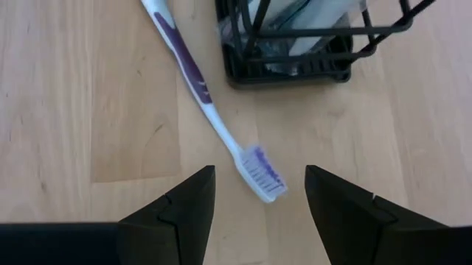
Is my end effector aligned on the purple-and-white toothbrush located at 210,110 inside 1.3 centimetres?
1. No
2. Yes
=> 1
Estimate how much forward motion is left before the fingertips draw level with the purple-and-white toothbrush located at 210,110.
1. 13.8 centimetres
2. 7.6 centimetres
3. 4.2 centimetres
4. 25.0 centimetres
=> 3
